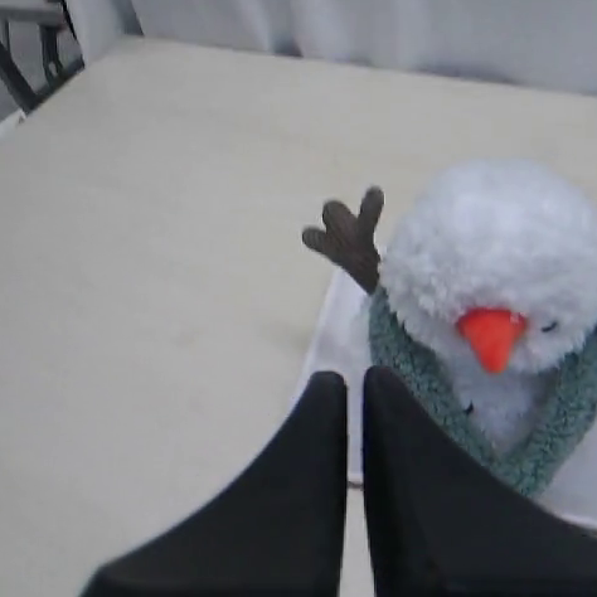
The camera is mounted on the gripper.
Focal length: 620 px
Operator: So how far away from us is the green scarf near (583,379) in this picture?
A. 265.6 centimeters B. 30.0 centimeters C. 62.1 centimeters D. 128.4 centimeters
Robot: B
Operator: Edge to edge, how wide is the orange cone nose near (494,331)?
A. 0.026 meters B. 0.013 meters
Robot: A
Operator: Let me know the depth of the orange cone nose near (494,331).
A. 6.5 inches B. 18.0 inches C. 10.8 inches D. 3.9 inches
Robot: C
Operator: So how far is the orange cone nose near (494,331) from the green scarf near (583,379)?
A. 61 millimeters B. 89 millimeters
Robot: A
